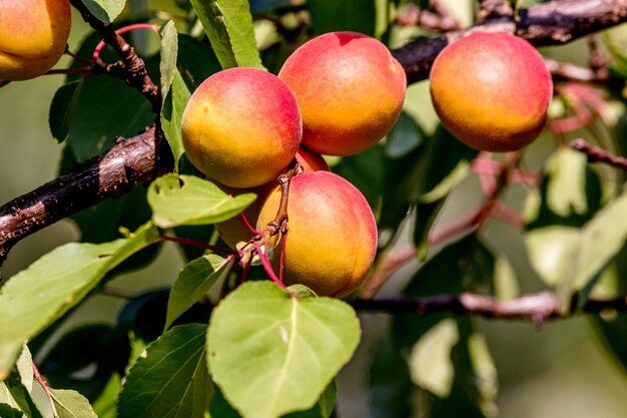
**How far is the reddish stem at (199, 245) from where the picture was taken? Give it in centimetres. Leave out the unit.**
43.8

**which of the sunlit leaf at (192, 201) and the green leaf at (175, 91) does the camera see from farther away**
green leaf

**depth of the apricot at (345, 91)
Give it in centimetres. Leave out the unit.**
46.7

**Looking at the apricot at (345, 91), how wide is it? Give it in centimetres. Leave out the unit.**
4.7

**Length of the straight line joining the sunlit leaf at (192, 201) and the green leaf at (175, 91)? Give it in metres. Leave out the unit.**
0.085

